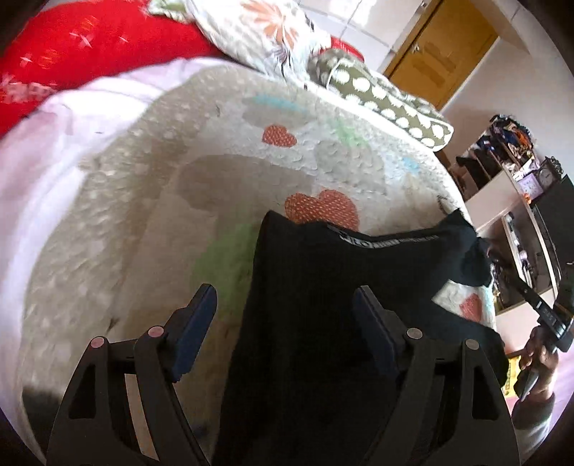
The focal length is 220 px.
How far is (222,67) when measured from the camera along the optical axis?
0.346m

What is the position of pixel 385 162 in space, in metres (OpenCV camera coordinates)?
(0.176, -0.125, 0.341)

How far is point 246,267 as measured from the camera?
182 millimetres

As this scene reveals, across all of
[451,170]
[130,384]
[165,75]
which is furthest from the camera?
[451,170]

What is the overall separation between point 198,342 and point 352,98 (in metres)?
0.538

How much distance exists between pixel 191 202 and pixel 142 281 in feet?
0.282

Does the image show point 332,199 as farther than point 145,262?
Yes

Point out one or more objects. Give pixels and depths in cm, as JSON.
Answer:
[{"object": "black pants", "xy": [341, 286], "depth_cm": 16.7}, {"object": "quilted bedspread", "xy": [143, 200], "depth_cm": 17.5}]

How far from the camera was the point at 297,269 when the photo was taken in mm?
167

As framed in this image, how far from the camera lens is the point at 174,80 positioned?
28.0cm

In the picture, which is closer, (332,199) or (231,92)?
(332,199)

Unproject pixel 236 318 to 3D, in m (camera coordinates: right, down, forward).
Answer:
(-0.037, 0.065, 0.158)

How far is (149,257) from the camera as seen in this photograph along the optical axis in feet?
0.507

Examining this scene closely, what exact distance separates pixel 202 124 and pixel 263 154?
0.301ft

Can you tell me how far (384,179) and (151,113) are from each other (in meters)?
0.355

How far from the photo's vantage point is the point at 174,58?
0.315m

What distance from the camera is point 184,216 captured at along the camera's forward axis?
184mm

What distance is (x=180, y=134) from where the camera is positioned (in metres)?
0.225
